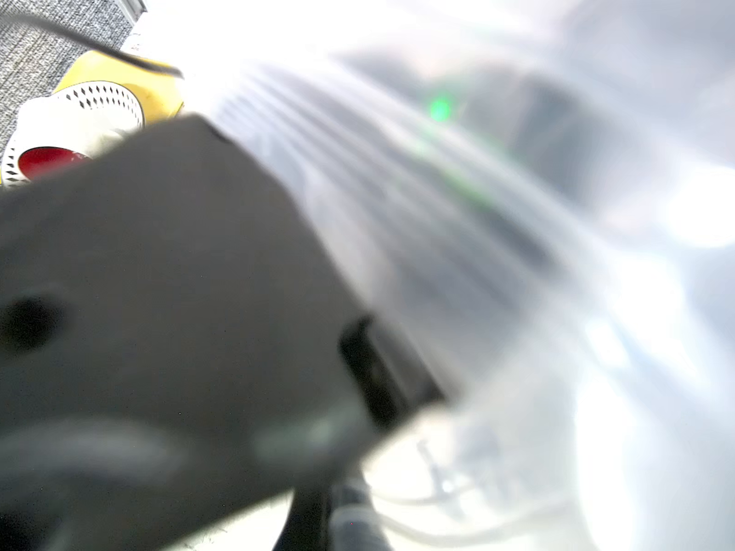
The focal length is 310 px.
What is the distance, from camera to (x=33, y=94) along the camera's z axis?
44.2 centimetres

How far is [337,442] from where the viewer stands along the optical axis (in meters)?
0.080

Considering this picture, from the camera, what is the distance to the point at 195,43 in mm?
500

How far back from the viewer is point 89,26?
0.494 m

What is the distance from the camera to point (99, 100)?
1.334ft

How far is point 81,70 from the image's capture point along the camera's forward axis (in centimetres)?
46.4

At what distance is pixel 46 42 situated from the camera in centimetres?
44.3

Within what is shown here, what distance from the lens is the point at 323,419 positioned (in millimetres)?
80

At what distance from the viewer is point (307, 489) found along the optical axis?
0.225 ft
